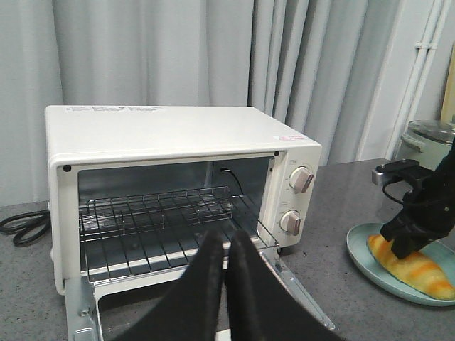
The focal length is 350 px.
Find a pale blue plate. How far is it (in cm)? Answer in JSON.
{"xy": [436, 250], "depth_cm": 62.4}
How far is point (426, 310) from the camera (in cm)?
49.8
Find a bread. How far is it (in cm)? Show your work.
Location: (416, 270)
Endpoints: (403, 282), (419, 252)
Apparent size = √((419 − 403)² + (282 − 252)²) = 34 px
Physical size ≈ 5.5 cm
Distance = focal length × physical size / apparent size = 350 × 5.5 / 34 = 56.6 cm
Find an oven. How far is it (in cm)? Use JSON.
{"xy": [146, 177], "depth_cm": 62.7}
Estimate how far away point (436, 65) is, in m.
1.04
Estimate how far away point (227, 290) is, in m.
0.11
